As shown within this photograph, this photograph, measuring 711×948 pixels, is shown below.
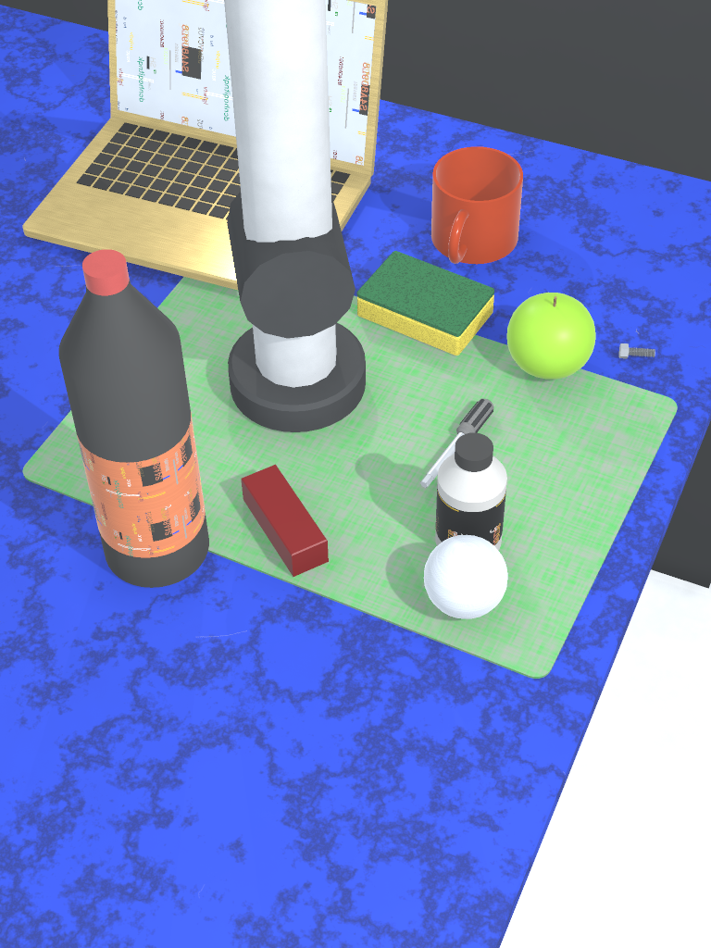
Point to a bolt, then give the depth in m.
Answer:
(634, 351), 1.401 m

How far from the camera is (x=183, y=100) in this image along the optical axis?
160.2cm

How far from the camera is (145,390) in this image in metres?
1.071

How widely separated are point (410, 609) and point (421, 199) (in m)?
0.526

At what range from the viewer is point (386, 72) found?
69.67 inches

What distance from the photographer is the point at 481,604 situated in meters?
1.173

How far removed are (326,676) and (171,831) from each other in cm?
17.3

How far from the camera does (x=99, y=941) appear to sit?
1041 mm

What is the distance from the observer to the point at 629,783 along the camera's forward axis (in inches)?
77.90

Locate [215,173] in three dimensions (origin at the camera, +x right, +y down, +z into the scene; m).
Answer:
(-0.147, -0.314, 1.575)

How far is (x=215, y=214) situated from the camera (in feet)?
5.023

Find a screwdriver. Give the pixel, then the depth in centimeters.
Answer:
(464, 427), 132.7 centimeters

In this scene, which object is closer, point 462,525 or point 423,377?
point 462,525

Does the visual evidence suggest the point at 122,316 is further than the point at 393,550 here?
No

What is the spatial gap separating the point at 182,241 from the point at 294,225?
33.3 centimetres

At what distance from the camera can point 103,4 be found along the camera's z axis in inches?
73.93

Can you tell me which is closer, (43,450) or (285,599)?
(285,599)

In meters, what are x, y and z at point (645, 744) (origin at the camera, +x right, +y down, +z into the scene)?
(0.389, 0.362, 2.017)

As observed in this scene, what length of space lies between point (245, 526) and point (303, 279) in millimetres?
216
